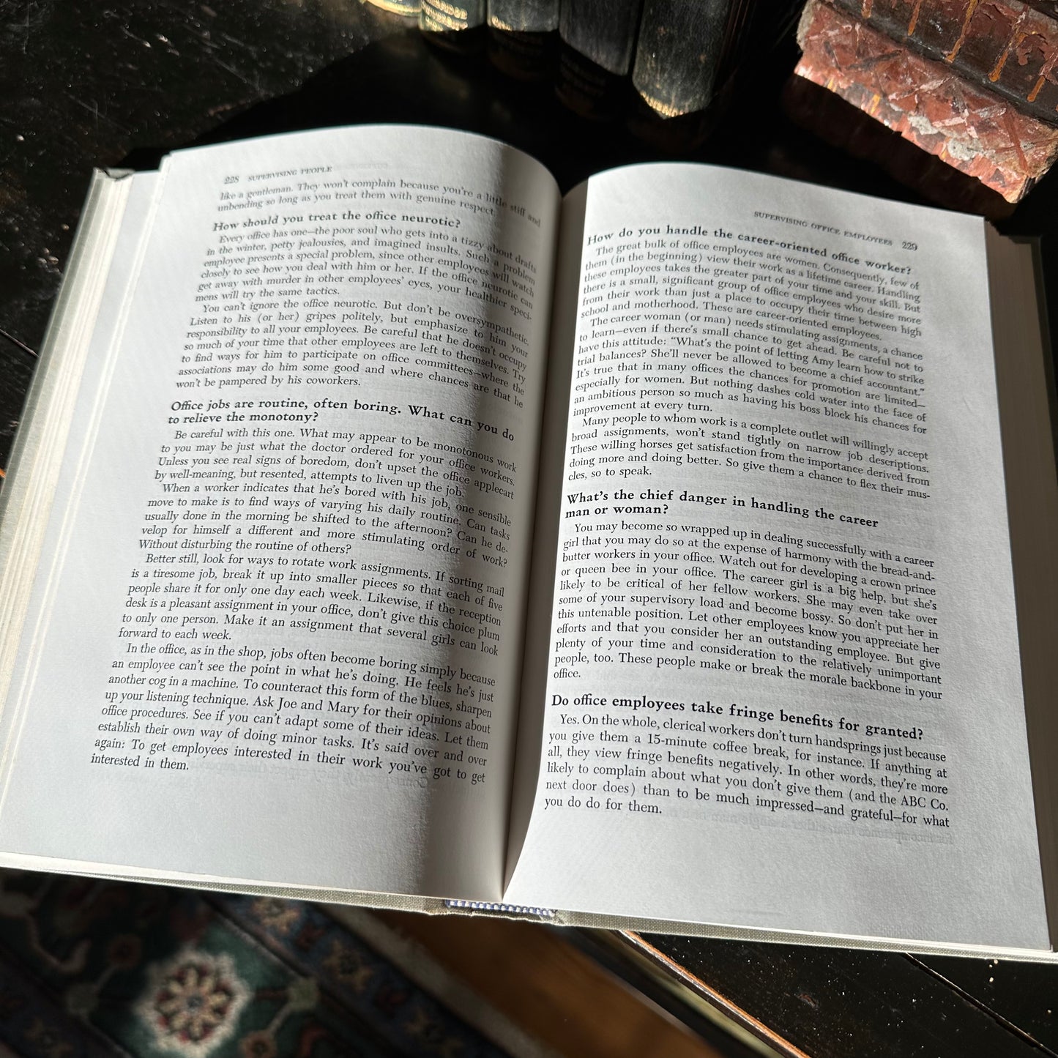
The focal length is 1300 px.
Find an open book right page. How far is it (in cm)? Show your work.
Pixel: (781, 578)
Endpoints: (755, 176), (802, 927)
Apparent size = √((802 − 755)² + (927 − 176)²) = 752 px
Actual size ≈ 21.5 cm
Depth = focal length × actual size ÷ apparent size = 1300 × 21.5 ÷ 752 = 37.2 cm
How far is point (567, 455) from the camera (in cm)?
38.6
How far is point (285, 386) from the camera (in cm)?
38.4
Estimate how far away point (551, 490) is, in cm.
38.7
